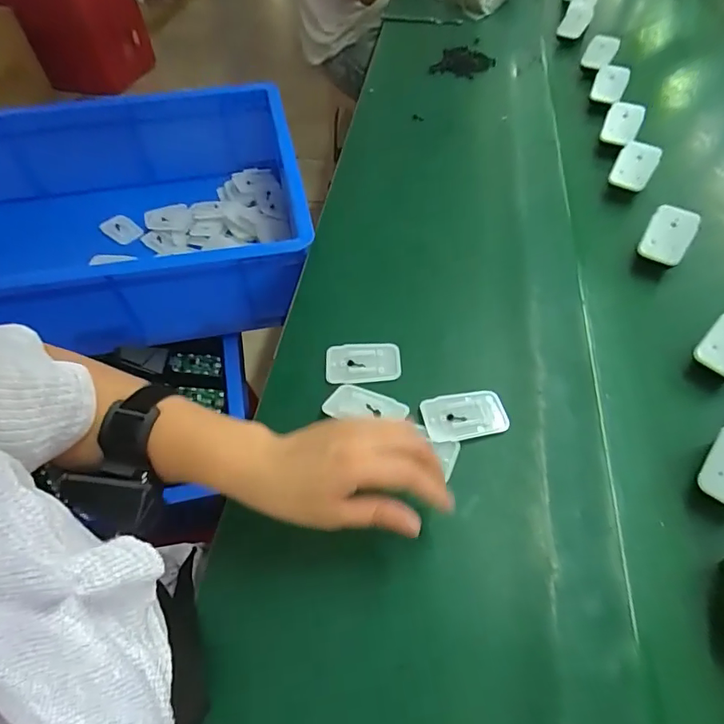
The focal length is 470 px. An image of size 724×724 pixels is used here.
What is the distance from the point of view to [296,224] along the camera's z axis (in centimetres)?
72.2

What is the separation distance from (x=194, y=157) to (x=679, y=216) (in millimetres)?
699

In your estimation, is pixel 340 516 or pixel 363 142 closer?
pixel 340 516

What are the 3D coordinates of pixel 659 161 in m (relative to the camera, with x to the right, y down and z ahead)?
(0.337, -0.227, 0.534)

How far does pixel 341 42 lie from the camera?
1.128 meters

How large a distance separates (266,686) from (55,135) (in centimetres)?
78.1

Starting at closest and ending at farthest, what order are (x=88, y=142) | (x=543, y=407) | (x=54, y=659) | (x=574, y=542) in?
(x=54, y=659) → (x=574, y=542) → (x=543, y=407) → (x=88, y=142)

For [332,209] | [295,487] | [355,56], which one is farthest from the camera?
[355,56]

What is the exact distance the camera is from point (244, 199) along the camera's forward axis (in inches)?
30.24

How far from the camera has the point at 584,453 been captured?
0.384 metres

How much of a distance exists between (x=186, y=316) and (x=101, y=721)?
48.1 cm

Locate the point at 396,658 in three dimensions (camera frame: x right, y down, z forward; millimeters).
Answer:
(24, 201, 321)

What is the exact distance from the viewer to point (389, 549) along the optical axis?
352 millimetres

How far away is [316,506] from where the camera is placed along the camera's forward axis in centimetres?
30.2

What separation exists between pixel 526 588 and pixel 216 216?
0.647 meters

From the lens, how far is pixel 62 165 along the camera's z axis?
2.399 ft

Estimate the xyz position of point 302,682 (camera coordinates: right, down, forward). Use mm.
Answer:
(-40, 215, 317)

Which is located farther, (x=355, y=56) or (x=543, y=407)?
(x=355, y=56)

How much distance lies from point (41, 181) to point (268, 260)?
1.589 ft

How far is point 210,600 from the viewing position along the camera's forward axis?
13.28 inches

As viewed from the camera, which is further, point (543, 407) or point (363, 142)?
point (363, 142)

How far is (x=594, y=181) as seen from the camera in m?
0.595

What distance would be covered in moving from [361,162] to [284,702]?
571 mm
